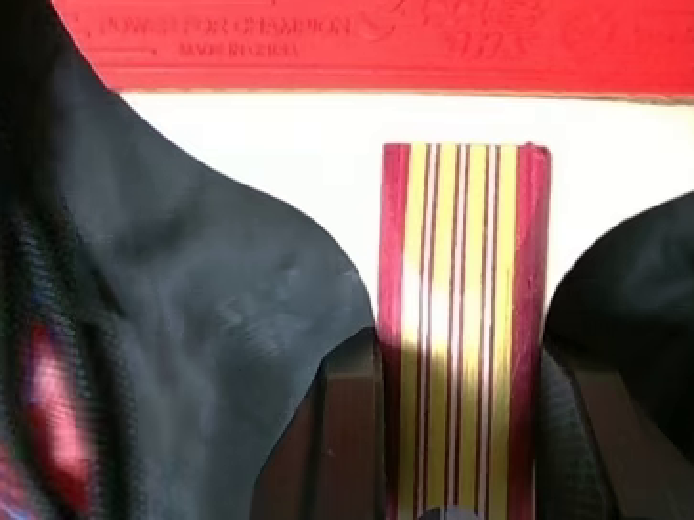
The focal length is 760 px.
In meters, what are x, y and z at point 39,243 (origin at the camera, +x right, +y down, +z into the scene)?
(-0.064, -0.003, 0.165)

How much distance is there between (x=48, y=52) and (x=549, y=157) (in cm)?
10.9

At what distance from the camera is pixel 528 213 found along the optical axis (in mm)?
116

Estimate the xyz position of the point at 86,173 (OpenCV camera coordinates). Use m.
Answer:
(-0.052, -0.017, 0.161)

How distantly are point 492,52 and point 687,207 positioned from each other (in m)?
0.050

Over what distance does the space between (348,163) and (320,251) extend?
3.0 centimetres

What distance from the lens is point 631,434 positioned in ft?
0.308

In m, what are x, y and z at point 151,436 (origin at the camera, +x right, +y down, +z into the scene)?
(-0.042, 0.038, 0.165)

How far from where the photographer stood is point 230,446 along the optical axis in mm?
160

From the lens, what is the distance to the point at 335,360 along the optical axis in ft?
0.371

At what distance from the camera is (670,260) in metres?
0.138

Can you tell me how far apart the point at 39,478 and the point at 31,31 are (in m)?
0.097

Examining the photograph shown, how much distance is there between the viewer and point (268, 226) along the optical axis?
15.1 cm

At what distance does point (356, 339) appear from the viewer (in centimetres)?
11.9

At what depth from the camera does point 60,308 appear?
0.166 m

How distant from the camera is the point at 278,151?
0.124m

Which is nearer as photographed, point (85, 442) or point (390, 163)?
point (390, 163)

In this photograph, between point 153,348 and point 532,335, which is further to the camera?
point 153,348

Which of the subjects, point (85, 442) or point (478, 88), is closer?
point (478, 88)

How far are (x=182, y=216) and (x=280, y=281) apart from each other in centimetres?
2.4

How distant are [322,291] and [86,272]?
0.168 ft
